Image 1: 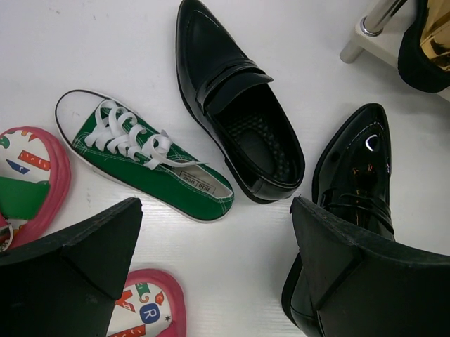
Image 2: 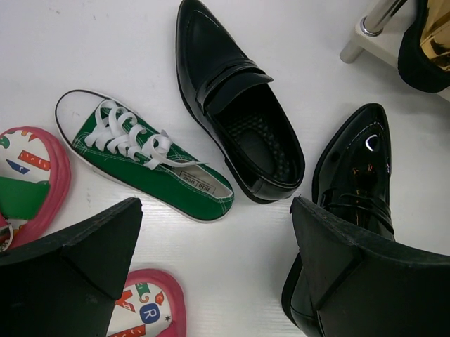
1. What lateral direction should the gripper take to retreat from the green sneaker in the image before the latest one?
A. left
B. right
B
